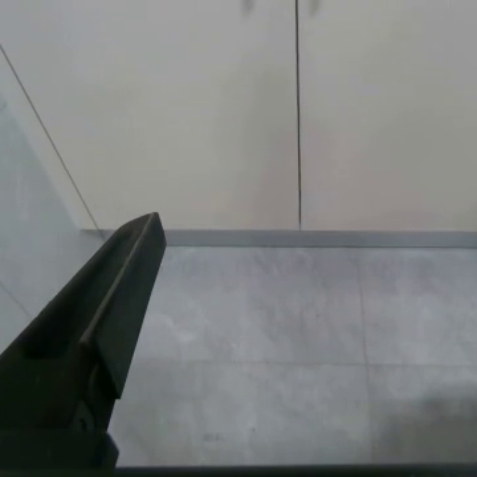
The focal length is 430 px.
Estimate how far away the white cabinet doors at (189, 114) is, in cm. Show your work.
Real size ≈ 43.0 cm
Opposite edges: (32, 114), (296, 114)
Size in pixels = 296 − 32 = 264 px
Depth = focal length × real size / size in pixels = 430 × 43.0 / 264 = 70.0 cm
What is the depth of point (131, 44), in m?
0.603
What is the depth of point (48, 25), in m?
0.583
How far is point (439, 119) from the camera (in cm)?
69.0
